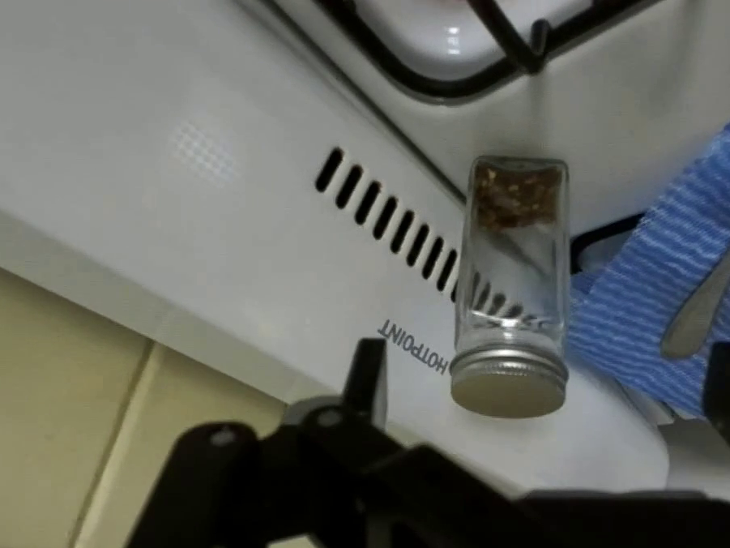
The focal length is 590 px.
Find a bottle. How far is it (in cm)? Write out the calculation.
Location: (508, 370)
Edge pixels: (458, 284), (568, 291)
Size in the image = √((568 - 458)² + (291 - 284)²) = 110 px
Real size ≈ 4.1 cm
Distance from the camera = focal length · real size / size in the image = 590 · 4.1 / 110 = 22.0 cm
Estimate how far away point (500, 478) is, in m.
0.296
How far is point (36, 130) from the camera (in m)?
0.162
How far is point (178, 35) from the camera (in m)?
0.188
